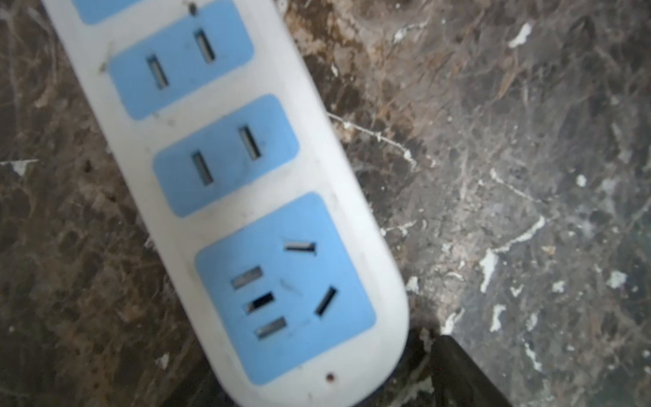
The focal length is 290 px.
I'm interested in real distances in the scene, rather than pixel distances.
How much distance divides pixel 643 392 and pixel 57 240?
0.20m

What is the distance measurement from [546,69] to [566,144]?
2.5cm

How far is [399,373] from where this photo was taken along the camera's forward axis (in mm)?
101

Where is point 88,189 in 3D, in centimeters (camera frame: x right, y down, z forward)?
(-8.0, -0.5, 10.1)

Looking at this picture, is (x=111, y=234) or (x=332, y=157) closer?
(x=332, y=157)

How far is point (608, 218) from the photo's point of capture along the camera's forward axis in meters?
0.10

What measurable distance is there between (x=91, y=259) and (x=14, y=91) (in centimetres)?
6.0

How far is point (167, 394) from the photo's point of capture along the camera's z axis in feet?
0.34

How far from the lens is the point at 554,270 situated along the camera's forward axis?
97 mm

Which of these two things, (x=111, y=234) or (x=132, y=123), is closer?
(x=132, y=123)

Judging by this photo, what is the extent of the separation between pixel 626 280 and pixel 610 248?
11 millimetres

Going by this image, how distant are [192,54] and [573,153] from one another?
0.12 m

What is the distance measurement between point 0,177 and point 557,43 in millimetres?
193

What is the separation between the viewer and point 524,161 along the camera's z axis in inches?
3.74

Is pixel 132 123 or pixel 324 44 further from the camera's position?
pixel 324 44

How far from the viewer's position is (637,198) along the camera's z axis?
0.310ft

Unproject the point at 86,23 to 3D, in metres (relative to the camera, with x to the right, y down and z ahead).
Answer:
(-0.061, -0.043, 0.074)

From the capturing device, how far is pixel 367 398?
102mm

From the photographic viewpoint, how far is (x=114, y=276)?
0.337ft

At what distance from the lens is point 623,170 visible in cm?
9.4

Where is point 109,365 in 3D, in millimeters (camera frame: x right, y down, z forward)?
(-73, 51, 104)
